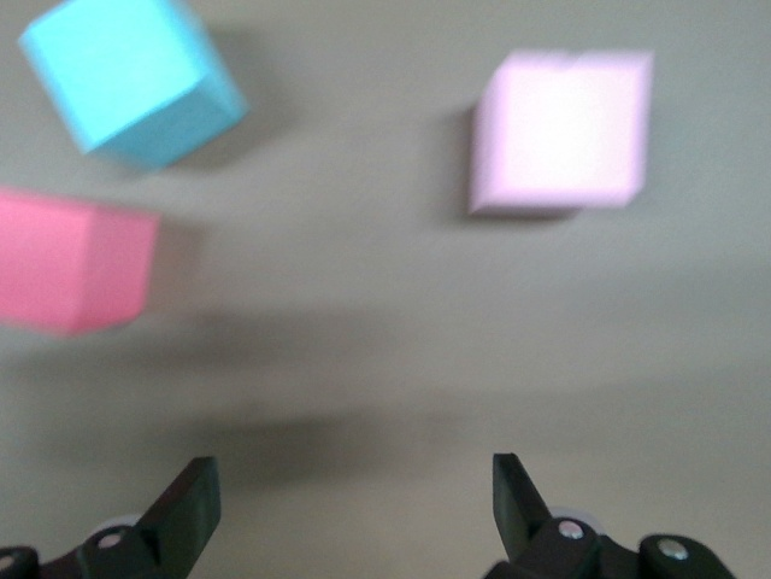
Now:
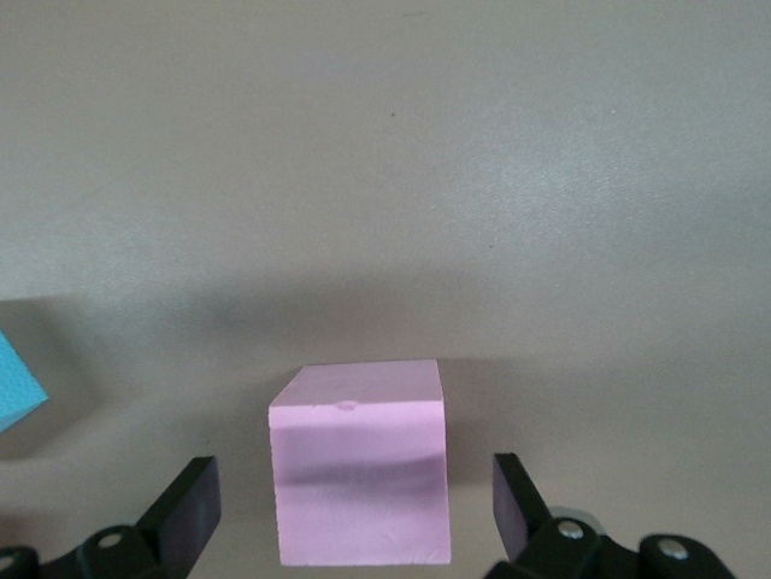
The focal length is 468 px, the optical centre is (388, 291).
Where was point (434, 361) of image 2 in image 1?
hidden
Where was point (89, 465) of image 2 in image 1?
[278, 174]
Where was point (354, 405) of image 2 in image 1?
[577, 57]
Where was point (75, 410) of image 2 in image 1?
[272, 123]
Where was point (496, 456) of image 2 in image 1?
on the gripper
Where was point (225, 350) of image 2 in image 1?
[415, 77]
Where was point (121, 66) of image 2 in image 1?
out of view
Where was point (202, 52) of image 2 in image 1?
out of view
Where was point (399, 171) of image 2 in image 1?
out of view
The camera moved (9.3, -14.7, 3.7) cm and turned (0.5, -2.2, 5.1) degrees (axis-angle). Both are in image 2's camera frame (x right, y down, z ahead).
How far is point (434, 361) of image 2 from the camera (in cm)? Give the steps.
Same point in image 1: hidden, so can't triangulate
Depth by eye ≈ 21.6 cm
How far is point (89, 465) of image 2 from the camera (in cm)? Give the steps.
Same point in image 1: (278, 174)
Lens distortion: small
With the camera's turn undone = (278, 174) rotated by (-0.5, 2.2, -5.1) degrees = (287, 189)
Disparity in y = 189 - 465 = -276 px
Pixels from centre = 189 - 291 = -102 px
Depth = (focal length * move down - pixels from centre * move ahead) / disparity = (468 * (-14.7) - (-102) * 3.7) / (-276) = (-6879.6 - (-377.4)) / (-276) = -6502.2 / (-276) = 23.6 cm
